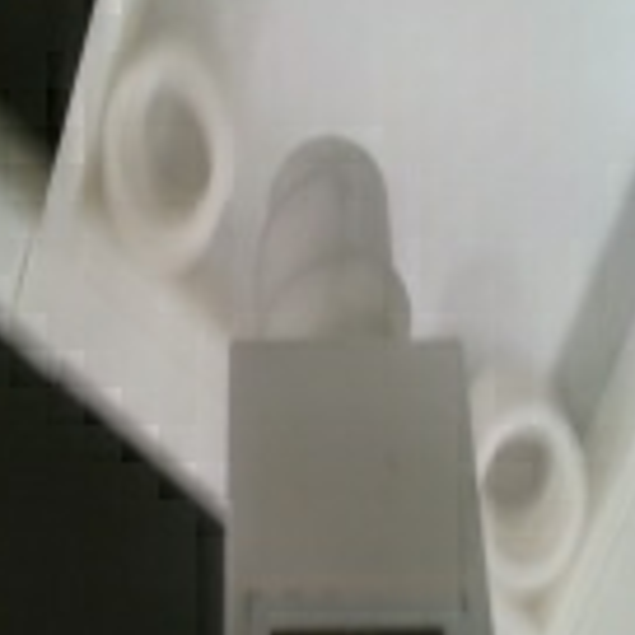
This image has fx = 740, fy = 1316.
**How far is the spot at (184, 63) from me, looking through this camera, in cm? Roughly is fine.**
roughly 21 centimetres

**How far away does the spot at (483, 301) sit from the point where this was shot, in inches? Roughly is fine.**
roughly 9 inches

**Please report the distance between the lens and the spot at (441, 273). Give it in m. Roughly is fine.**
roughly 0.22 metres

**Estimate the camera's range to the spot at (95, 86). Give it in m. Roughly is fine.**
roughly 0.20 metres

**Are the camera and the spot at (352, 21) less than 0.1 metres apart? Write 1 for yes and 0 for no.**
0

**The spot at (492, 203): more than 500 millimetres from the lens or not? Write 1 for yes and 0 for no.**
0

